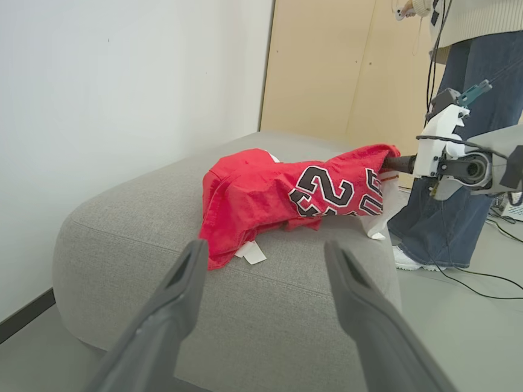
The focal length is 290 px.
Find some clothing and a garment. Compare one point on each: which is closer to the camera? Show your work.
Clothing: at (482, 16), depth ≈ 76.8 cm
Garment: at (265, 195), depth ≈ 39.5 cm
Depths: 39.5 < 76.8
Closer to the camera: garment
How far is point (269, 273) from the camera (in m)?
0.396
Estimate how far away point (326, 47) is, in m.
1.738
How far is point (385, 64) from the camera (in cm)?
177.2
